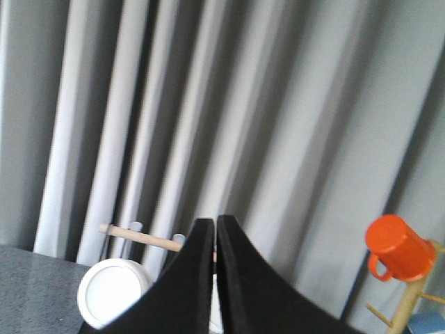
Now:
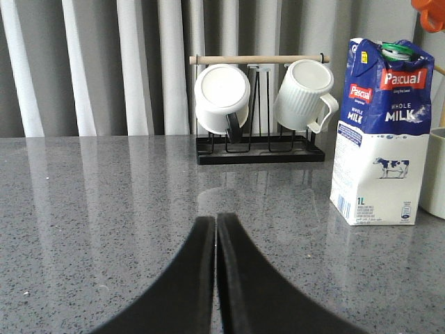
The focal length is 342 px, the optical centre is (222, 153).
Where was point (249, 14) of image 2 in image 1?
[201, 166]
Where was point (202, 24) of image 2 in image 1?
[145, 167]
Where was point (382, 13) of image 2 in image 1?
[343, 208]
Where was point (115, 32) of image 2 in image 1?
[52, 140]
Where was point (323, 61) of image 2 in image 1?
hidden
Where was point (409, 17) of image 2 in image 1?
[371, 222]
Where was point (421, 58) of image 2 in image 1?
out of view
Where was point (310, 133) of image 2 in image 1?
out of view
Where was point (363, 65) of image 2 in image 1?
out of view
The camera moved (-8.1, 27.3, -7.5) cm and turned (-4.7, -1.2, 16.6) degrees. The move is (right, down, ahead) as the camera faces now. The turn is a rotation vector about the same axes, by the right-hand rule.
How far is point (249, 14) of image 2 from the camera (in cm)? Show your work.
Same point in image 1: (201, 166)
Lens distortion: small
Corrected for the turn = (201, 166) rotated by (4.7, 1.2, -16.6) degrees = (209, 143)
Parallax in y = 143 - 14 = 129 px
Pixels from centre = 143 - 153 = -10 px
Depth = (focal length * move down - pixels from centre * move ahead) / parallax = (342 * 27.3 - (-10) * (-7.5)) / 129 = (9336.6 - 75) / 129 = 9261.6 / 129 = 71.8 cm
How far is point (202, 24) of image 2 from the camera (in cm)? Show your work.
Same point in image 1: (145, 167)
Lens distortion: small
Corrected for the turn = (145, 167) rotated by (4.7, 1.2, -16.6) degrees = (156, 160)
Parallax in y = 160 - 24 = 136 px
Pixels from centre = 160 - 153 = 7 px
Depth = (focal length * move down - pixels from centre * move ahead) / parallax = (342 * 27.3 - 7 * (-7.5)) / 136 = (9336.6 - (-52.5)) / 136 = 9389.1 / 136 = 69.0 cm
